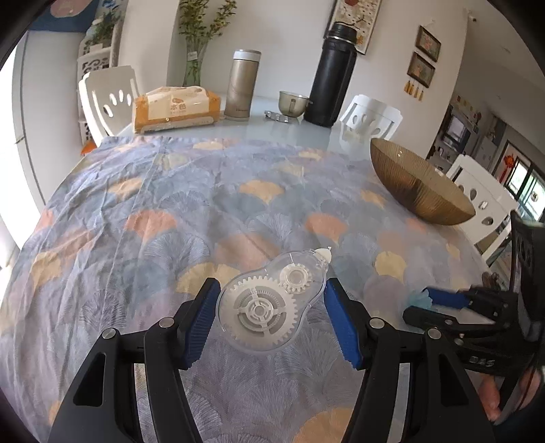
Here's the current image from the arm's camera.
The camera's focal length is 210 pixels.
The surface at (x=423, y=224) sits 12 in from the camera.
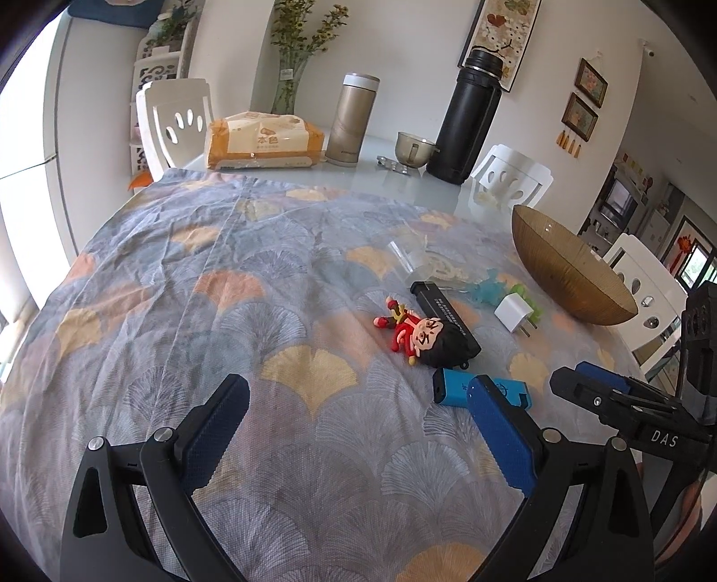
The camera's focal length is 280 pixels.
The surface at (x=326, y=469) sits 5 in from the camera.
